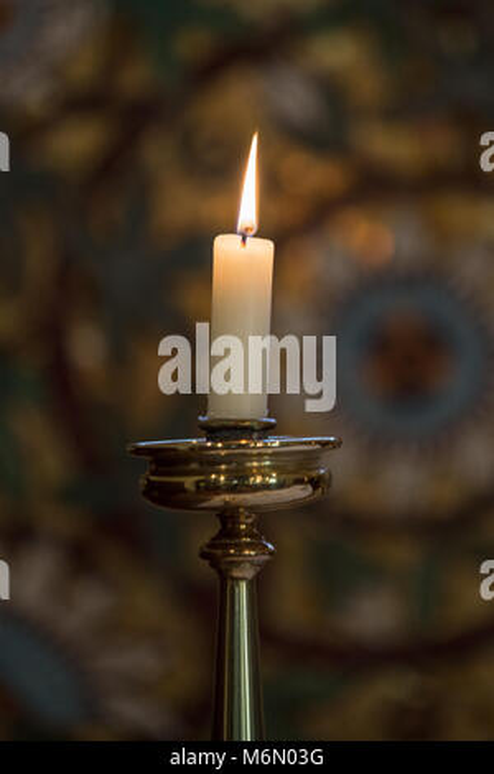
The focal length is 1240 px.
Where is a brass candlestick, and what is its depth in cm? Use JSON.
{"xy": [239, 542], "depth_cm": 52.3}
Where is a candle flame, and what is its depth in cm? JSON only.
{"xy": [249, 195], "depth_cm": 53.6}
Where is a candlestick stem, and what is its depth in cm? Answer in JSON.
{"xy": [237, 626], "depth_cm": 52.1}
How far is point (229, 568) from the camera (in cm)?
52.3
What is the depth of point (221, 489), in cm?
48.8
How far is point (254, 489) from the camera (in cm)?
49.1
